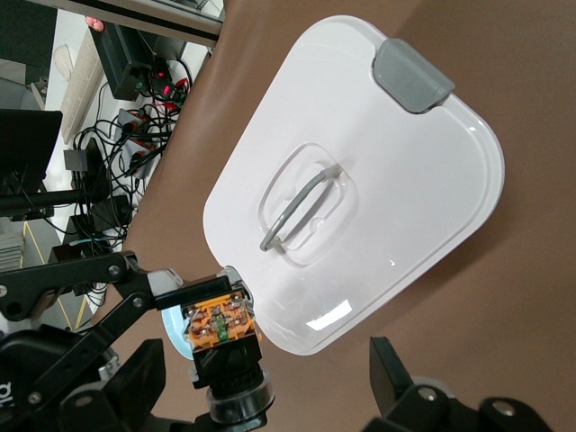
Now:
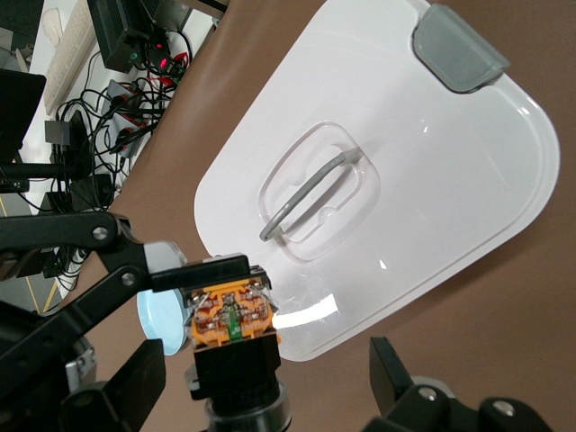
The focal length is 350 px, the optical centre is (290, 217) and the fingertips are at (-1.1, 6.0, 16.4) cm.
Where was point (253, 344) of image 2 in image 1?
[237, 343]
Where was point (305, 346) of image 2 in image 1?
[309, 341]
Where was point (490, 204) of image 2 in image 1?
[449, 208]
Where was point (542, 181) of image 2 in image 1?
[489, 185]
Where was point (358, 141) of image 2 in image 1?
[337, 159]
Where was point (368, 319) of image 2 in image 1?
[360, 314]
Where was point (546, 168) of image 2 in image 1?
[492, 174]
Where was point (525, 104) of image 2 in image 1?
[470, 121]
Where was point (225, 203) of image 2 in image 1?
[229, 219]
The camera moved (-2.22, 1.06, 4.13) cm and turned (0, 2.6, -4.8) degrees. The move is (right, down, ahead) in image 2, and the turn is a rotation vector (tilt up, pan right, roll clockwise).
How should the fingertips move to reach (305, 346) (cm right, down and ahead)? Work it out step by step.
Match in image 1: (309, 341)
Lens distortion: small
Without the rotation = (309, 341) rotated by (0, -2.6, 4.8) degrees = (283, 341)
Disparity in x = 283 - 305 = -22 px
Pixels from centre = 283 - 290 = -7 px
Depth = (focal length * move right - pixels from centre * move ahead) / disparity = (350 * (-2.22) - (-7) * 4.13) / (-22) = (-777 - (-28.91)) / (-22) = -748.09 / (-22) = 34.0 cm
Right of the camera = (x - centre x) * depth / focal length = (305 - 290) * 34.0 / 350 = 1.5 cm
Down from the camera = (y - centre y) * depth / focal length = (346 - 217) * 34.0 / 350 = 12.5 cm
From the fingertips = (right, down, depth) - fingertips = (1.5, 12.5, 34.0) - (-1.1, 6.0, 16.4) = (2.6, 6.5, 17.6) cm
Between the fingers? no
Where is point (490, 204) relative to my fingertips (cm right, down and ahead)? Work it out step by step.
Match in image 1: (449, 208)
Lens distortion: small
Without the rotation = (449, 208) rotated by (0, -2.6, 4.8) degrees = (430, 221)
Disparity in x = 430 - 490 = -60 px
Pixels from centre = 430 - 290 = 140 px
Depth = (focal length * move right - pixels from centre * move ahead) / disparity = (350 * (-2.22) - 140 * 4.13) / (-60) = (-777 - 578.2) / (-60) = -1355.2 / (-60) = 22.6 cm
Right of the camera = (x - centre x) * depth / focal length = (490 - 290) * 22.6 / 350 = 12.9 cm
Down from the camera = (y - centre y) * depth / focal length = (204 - 217) * 22.6 / 350 = -0.8 cm
From the fingertips = (right, down, depth) - fingertips = (12.9, -0.8, 22.6) - (-1.1, 6.0, 16.4) = (14.0, -6.8, 6.2) cm
Between the fingers? no
